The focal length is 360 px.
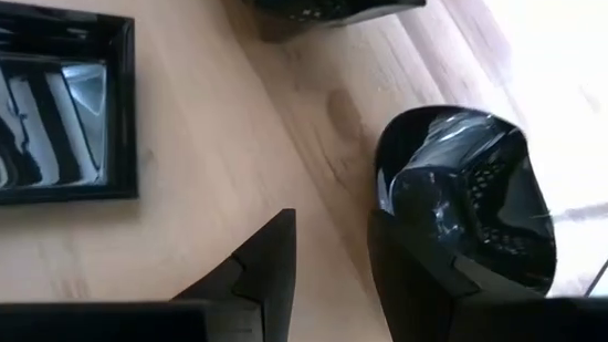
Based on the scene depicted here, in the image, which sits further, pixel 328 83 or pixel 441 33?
pixel 441 33

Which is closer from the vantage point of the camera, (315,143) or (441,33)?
(315,143)

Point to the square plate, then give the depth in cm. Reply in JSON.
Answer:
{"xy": [32, 105], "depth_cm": 10.5}

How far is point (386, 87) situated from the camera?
179mm

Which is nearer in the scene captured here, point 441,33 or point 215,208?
point 215,208

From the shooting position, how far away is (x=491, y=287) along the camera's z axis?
0.062 m

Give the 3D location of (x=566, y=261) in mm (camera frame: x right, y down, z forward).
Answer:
(140, 48, 191)

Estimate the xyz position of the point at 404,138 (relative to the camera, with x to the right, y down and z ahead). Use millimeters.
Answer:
(43, -14, 155)

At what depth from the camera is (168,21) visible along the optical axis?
0.141 metres

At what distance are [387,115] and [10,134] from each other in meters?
0.145

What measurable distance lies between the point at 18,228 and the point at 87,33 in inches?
2.47

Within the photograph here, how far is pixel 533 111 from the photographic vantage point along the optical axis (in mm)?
225

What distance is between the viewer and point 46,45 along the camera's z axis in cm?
11.0

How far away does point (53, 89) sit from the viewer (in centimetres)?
10.9

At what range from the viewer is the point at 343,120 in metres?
0.161

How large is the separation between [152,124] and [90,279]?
5.3cm

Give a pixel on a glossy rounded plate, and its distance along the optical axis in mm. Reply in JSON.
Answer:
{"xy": [462, 200], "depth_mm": 162}

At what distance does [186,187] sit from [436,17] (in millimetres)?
182

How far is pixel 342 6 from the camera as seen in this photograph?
137 millimetres
